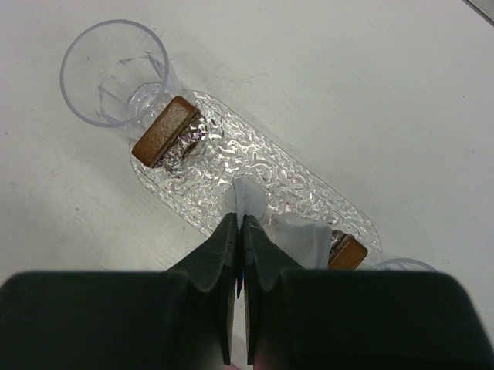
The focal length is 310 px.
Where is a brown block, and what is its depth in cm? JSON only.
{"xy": [179, 113], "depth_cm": 23.3}
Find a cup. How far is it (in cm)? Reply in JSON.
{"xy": [119, 80], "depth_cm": 28.6}
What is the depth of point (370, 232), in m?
0.309
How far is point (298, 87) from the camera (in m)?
0.314
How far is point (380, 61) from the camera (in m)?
0.313
